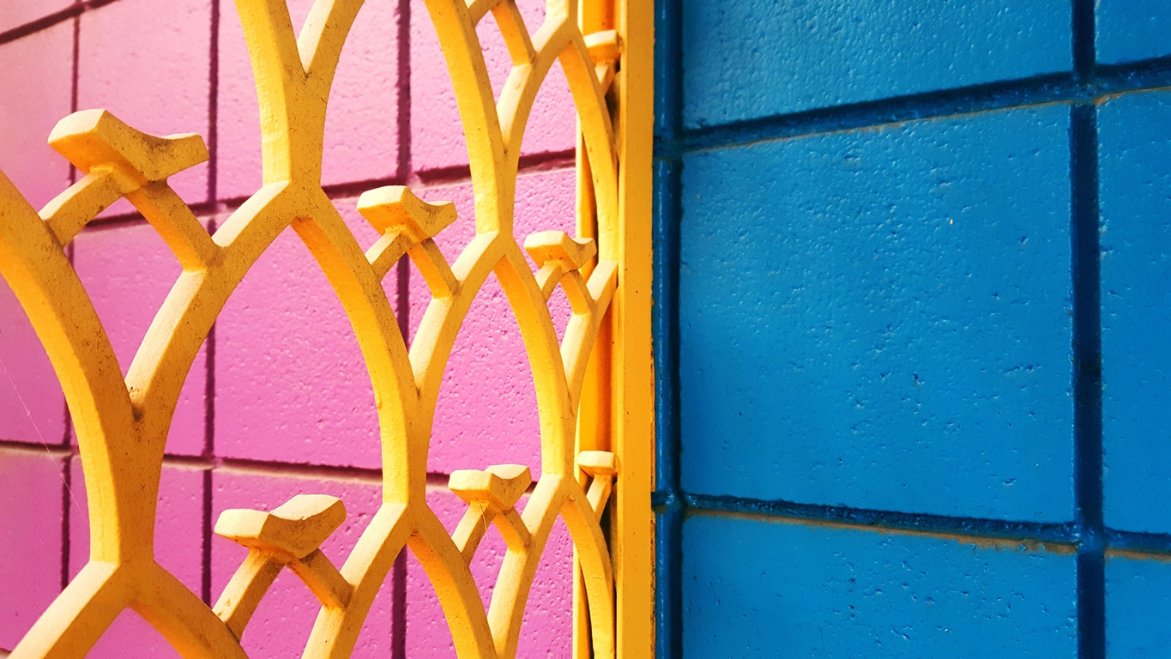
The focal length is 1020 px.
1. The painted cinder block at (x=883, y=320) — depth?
Estimated at 20.4 in.
